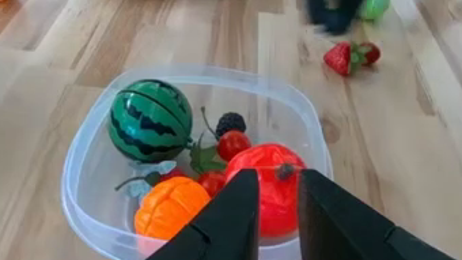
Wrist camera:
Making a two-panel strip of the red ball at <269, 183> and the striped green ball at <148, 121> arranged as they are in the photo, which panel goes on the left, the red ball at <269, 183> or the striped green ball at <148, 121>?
the striped green ball
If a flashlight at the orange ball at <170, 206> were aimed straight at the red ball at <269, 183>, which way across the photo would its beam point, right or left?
right
